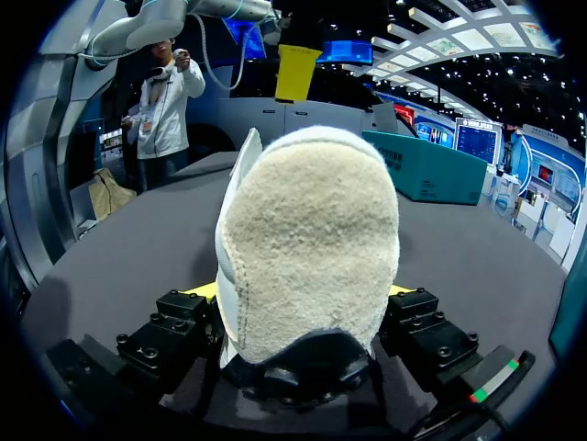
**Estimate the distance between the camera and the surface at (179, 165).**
Approximately 108.0 cm.

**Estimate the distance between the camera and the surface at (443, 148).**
Approximately 32.9 cm.

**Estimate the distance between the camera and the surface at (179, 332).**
Approximately 5.3 cm.

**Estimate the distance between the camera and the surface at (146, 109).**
Approximately 82.2 cm.

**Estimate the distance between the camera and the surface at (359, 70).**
Approximately 450.7 cm.

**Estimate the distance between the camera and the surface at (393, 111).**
Approximately 66.2 cm.

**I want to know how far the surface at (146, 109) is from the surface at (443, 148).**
approx 146.1 cm

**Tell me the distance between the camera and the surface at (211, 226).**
Looks like 23.9 cm.

